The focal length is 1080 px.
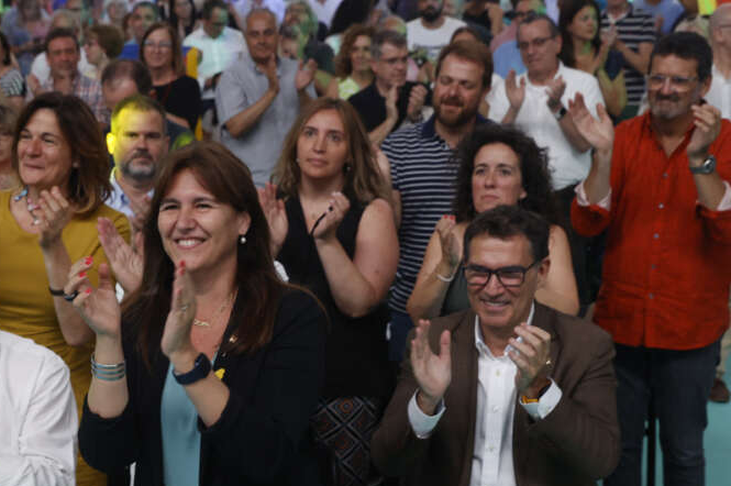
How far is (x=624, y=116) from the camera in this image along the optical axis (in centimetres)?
641

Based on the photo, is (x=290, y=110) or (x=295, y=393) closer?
(x=295, y=393)

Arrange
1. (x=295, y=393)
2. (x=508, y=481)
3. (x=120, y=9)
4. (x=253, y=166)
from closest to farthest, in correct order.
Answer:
1. (x=295, y=393)
2. (x=508, y=481)
3. (x=253, y=166)
4. (x=120, y=9)

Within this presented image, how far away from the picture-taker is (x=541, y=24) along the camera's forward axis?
4.68 m

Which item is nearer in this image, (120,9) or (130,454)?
(130,454)

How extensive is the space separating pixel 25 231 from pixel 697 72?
1.97m

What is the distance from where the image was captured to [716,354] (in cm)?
342

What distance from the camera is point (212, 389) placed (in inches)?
71.4

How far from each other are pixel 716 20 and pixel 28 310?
3.27m

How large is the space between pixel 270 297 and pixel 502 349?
67cm

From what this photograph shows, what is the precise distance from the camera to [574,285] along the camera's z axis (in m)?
3.03

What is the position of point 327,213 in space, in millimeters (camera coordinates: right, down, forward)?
(-107, -80, 2984)

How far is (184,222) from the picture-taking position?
2.07 m

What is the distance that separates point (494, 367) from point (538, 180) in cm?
91

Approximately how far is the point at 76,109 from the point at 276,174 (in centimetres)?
75

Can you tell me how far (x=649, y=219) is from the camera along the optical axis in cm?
333

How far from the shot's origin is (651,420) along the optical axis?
3.62m

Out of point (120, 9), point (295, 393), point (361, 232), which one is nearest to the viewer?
point (295, 393)

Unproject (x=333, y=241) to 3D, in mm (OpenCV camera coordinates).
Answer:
(-90, -4, 3023)

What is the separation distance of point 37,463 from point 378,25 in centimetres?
433

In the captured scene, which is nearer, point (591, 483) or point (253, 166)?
point (591, 483)

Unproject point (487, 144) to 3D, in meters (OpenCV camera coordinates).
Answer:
(0.36, -0.29, 3.26)

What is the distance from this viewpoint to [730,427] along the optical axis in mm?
4781
